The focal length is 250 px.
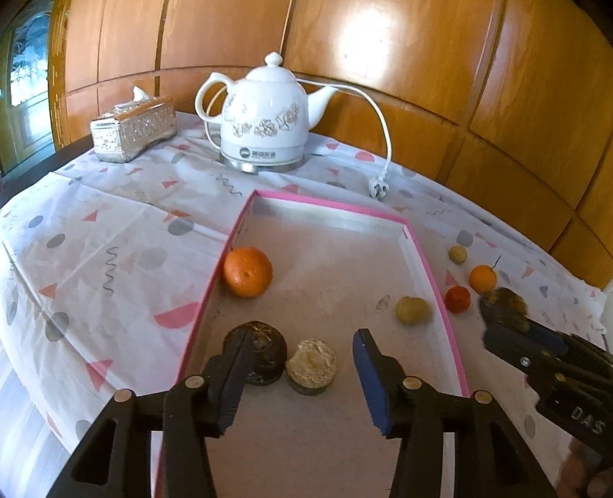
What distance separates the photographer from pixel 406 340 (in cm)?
19.0

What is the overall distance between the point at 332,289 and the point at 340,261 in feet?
0.127

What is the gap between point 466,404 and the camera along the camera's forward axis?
60 mm

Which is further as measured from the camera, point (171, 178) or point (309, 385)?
point (171, 178)

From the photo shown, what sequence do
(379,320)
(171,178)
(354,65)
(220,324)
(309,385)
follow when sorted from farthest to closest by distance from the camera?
(354,65), (171,178), (379,320), (220,324), (309,385)

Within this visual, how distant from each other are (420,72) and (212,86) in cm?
45.6

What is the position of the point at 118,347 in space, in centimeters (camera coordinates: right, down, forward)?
(-13.9, 7.0, 13.6)

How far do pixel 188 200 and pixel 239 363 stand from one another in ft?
0.866

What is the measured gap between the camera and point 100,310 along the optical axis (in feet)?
0.501

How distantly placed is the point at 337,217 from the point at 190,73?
21.91 inches

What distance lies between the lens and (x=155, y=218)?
0.253 m

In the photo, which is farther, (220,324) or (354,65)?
(354,65)

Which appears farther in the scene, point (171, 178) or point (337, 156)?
point (337, 156)

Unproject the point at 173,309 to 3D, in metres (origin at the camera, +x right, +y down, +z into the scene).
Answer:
(-0.105, 0.047, 0.174)

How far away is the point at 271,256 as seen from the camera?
0.770 ft

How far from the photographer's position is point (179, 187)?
0.313 meters

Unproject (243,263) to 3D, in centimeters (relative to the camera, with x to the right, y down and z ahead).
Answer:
(-4.5, 1.0, 17.6)

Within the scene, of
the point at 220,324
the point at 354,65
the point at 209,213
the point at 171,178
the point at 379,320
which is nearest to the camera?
the point at 220,324

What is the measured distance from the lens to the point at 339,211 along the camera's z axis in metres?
0.284

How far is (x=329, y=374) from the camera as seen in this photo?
13.5cm

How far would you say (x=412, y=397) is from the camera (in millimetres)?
64

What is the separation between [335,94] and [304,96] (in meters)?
0.123

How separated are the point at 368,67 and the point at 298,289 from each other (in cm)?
43.5
